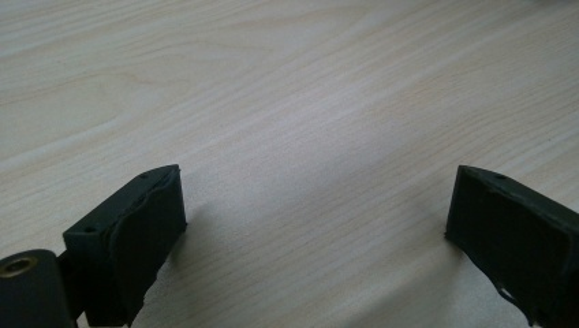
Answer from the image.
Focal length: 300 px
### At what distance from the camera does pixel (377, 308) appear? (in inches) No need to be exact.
About 3 inches.

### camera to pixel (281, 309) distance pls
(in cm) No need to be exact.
About 9 centimeters.

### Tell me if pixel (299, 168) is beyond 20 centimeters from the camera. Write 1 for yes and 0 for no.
0

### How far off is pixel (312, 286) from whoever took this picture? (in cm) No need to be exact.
About 9 centimeters.

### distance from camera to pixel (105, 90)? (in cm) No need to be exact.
About 13 centimeters.

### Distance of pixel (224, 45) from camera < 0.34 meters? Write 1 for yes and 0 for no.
1

